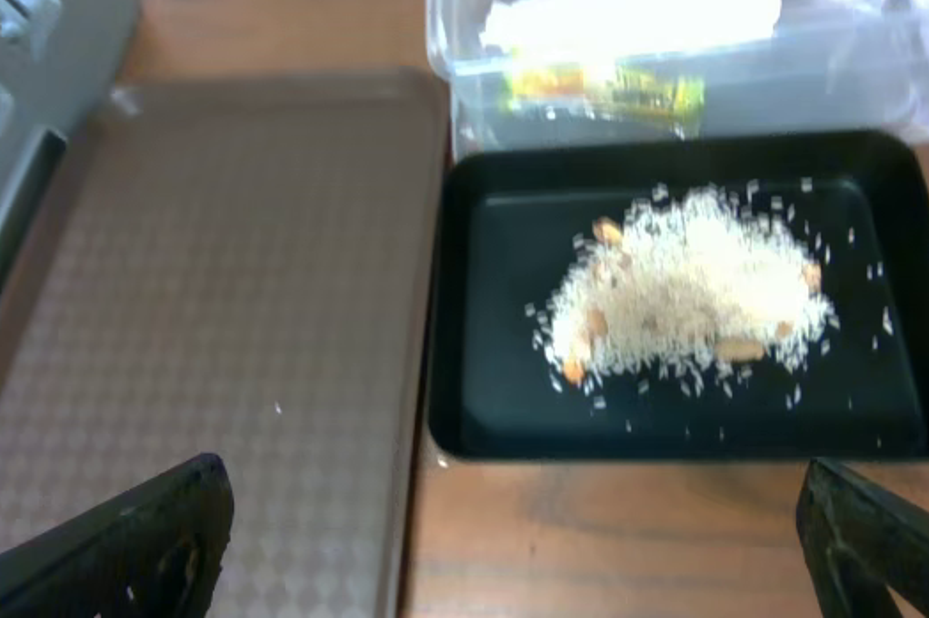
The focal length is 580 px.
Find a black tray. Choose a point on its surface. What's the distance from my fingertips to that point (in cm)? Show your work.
Where the fingertips would meet: pixel (505, 507), depth ≈ 9.5 cm
Black tray: pixel (896, 402), depth ≈ 30.8 cm
Forward = object depth − fingertip depth = 30.8 − 9.5 = 21.3 cm
Right of the fingertips ≈ 21.0 cm
Down from the fingertips ≈ 2.3 cm
Straight-line distance = √(forward² + right² + down²) = √(21.3² + 21.0² + 2.3²) = 30.0 cm
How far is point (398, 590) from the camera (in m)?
0.305
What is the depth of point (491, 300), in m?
0.360
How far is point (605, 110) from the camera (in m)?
0.384
